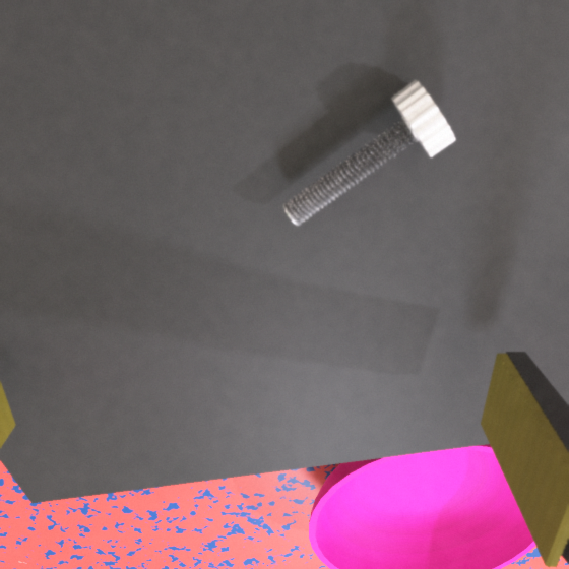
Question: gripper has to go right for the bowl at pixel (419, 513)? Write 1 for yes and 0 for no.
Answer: 1

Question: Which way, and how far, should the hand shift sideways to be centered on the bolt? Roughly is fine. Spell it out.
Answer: Two centimetres right

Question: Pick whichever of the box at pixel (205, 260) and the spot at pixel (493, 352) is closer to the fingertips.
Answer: The box

